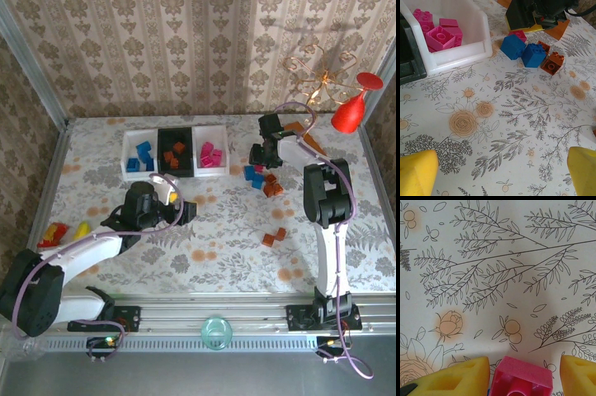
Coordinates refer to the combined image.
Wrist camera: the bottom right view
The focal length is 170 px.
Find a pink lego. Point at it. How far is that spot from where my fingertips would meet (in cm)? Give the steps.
Where the fingertips would meet: pixel (524, 364), depth ≈ 9.3 cm
Pink lego: pixel (520, 382), depth ≈ 9.1 cm
Forward = object depth - fingertip depth = 9.1 - 9.3 = -0.2 cm
Right of the fingertips ≈ -0.2 cm
Down from the fingertips ≈ 0.9 cm
Total distance = √(forward² + right² + down²) = √((-0.2)² + (-0.2)² + 0.9²) = 0.9 cm
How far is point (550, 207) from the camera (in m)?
0.106
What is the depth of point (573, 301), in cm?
10.6
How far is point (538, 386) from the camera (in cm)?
9.8
